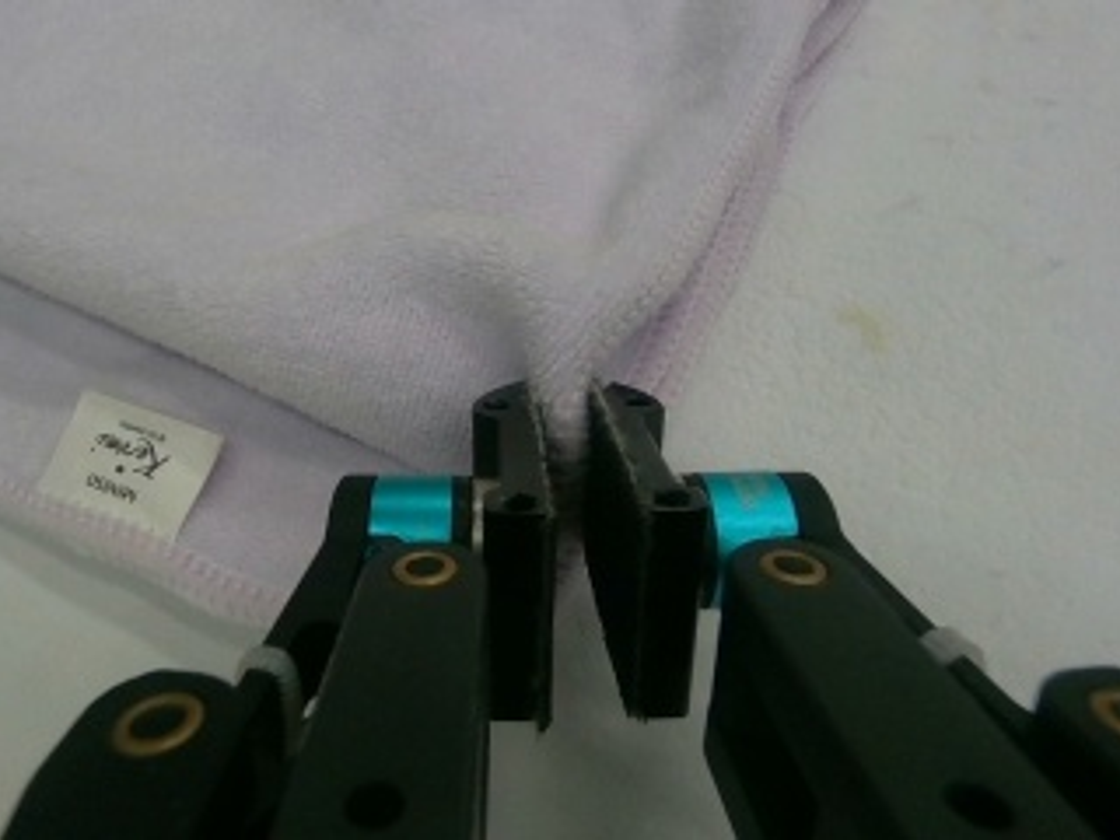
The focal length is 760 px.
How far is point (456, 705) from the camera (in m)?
0.05
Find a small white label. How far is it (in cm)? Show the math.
Pixel: (127, 460)
Opposite edges: (110, 518), (151, 410)
Size in the image = √((151 - 110)² + (518 - 410)²) = 116 px
Actual size ≈ 2.1 cm
Depth = focal length · actual size / size in the image = 760 · 2.1 / 116 = 13.8 cm
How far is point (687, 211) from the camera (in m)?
0.12
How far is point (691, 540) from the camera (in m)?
0.07
